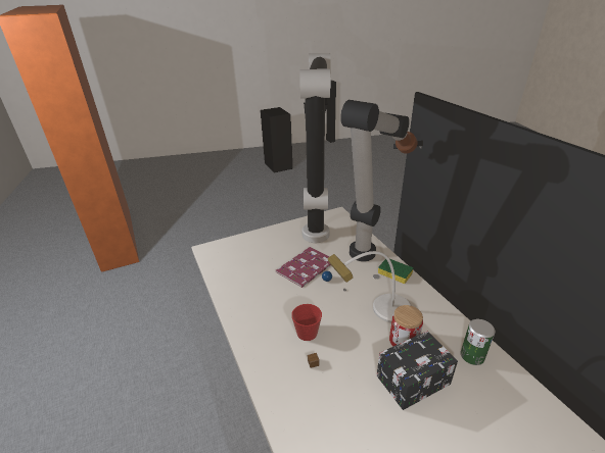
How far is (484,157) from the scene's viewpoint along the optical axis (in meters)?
1.439

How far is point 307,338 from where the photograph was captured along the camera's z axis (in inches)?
45.13

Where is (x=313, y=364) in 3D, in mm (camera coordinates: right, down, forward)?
(30, 386, 1069)

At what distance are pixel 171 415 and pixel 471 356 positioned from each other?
123.6 centimetres

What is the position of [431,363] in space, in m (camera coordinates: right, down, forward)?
(0.326, 0.346, 0.961)

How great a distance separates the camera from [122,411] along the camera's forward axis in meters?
1.632

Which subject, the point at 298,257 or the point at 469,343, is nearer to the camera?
the point at 469,343

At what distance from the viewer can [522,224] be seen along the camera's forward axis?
1.361 metres

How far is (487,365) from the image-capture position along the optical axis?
1065 millimetres

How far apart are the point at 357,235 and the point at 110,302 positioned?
5.049 ft

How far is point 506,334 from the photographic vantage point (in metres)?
1.557

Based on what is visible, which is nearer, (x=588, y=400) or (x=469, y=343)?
(x=469, y=343)

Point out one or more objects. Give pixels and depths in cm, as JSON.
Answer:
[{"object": "cup", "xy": [307, 317], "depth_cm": 119.5}, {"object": "box", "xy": [416, 368], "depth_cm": 95.0}, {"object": "can", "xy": [477, 342], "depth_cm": 101.7}, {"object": "sponge", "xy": [400, 270], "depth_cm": 137.2}]

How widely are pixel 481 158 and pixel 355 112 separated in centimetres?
63.9

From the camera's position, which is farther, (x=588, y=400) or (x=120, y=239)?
(x=120, y=239)

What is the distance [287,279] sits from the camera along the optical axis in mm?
1396

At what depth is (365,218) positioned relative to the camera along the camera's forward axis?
1371 mm

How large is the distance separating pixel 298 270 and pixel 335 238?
26.7 centimetres
